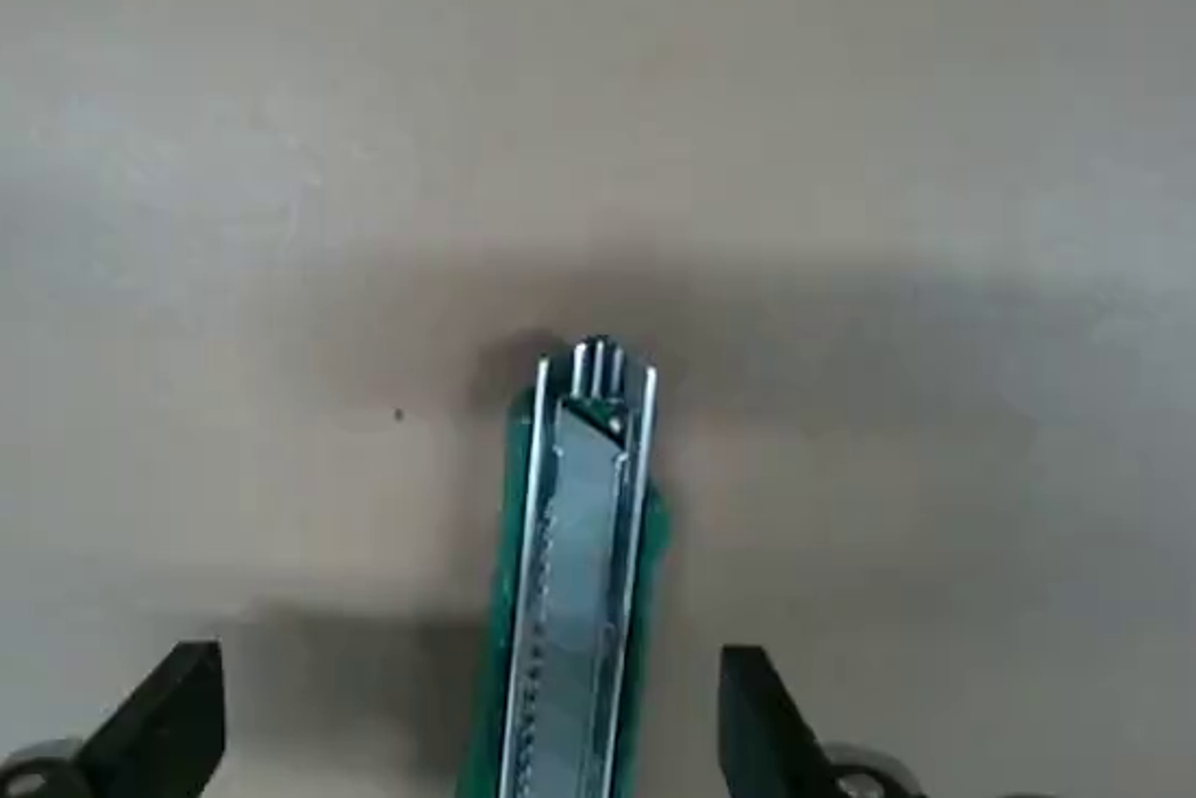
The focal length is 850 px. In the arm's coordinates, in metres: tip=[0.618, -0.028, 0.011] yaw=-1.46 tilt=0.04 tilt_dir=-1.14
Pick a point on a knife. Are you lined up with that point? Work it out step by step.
Knife: pixel (572, 638)
Spot straight below the gripper: (476, 659)
Offset right in the image ≈ 0.018 m
Offset up in the image ≈ 0.006 m
Image right, in the arm's axes = (cos(yaw), sin(yaw)) = (cos(-1.46), sin(-1.46)) = (0.111, -0.994)
Image up, in the arm's axes = (-sin(yaw), cos(yaw)) = (0.994, 0.111)
Move = offset right × image right + offset up × image up = 0.018 × (0.111, -0.994) + 0.006 × (0.994, 0.111) = (0.008, -0.017) m
Target = tip + move = (0.618, -0.028) + (0.008, -0.017) = (0.626, -0.045) m
Length of the move = √(0.008² + (-0.017)²) = 0.019 m
Lined up (within 0.02 m)? 0.019 < 0.02, so yes
